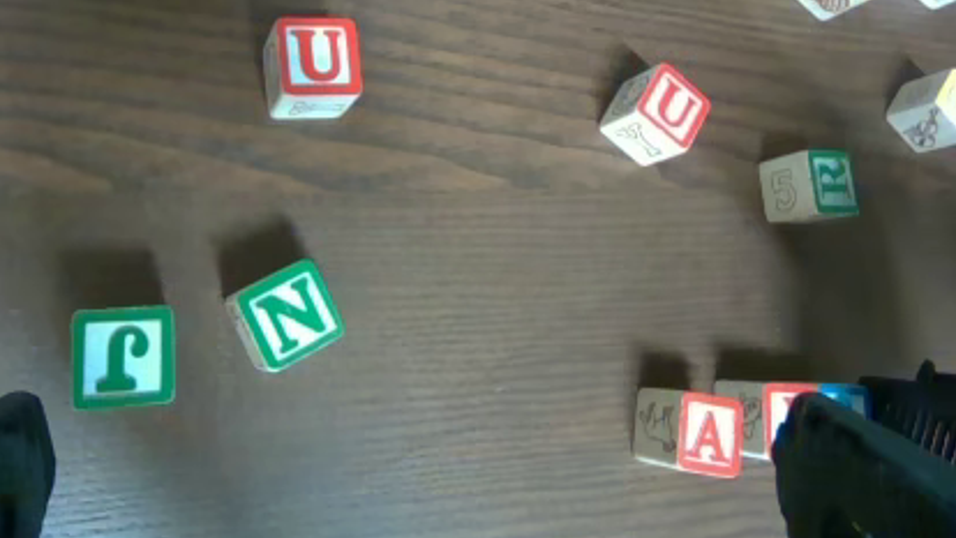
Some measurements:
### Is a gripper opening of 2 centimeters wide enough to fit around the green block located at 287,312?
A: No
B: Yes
A

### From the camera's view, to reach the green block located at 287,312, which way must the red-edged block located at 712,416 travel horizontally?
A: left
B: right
A

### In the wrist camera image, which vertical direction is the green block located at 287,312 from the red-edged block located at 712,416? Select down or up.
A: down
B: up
B

